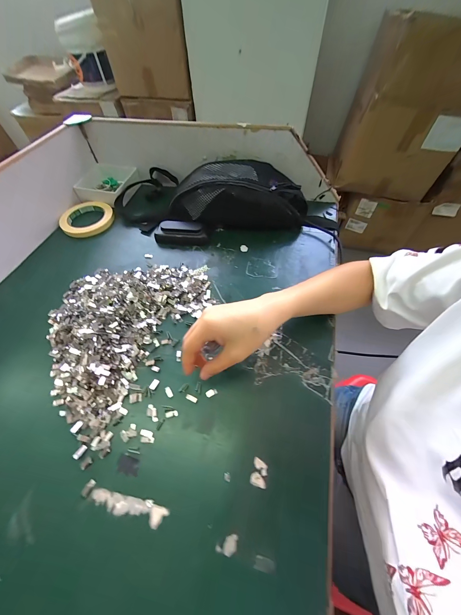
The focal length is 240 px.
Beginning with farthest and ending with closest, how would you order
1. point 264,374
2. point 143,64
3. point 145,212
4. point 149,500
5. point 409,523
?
point 143,64
point 145,212
point 264,374
point 149,500
point 409,523

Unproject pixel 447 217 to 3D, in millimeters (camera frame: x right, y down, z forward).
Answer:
(1090, -454, 1209)

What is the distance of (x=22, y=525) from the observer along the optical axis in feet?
0.801

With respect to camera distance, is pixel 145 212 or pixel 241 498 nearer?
pixel 241 498

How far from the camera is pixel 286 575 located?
21.7 centimetres

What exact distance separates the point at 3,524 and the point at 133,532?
0.137 m

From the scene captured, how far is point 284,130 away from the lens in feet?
1.453

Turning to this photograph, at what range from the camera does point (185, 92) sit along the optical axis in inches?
44.73

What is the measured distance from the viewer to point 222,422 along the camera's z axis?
293 millimetres

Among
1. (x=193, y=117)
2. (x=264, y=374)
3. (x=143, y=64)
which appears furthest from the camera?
(x=193, y=117)

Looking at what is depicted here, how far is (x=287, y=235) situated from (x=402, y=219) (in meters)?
1.141

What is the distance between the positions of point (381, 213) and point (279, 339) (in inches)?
50.34

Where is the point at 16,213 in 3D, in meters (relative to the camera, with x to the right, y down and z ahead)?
(-0.492, -0.217, 0.552)

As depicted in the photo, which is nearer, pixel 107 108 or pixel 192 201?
pixel 192 201

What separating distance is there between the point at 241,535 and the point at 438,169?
1.480 meters

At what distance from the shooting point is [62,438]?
288 mm

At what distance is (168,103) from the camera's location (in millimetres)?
1169

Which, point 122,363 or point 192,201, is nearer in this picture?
point 122,363

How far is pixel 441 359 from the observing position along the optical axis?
22.9cm

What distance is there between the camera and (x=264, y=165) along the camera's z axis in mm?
480

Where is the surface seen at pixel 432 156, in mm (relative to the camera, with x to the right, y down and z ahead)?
(843, -629, 1004)

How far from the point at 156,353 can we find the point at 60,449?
0.150 m

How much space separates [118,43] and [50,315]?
4.380 ft
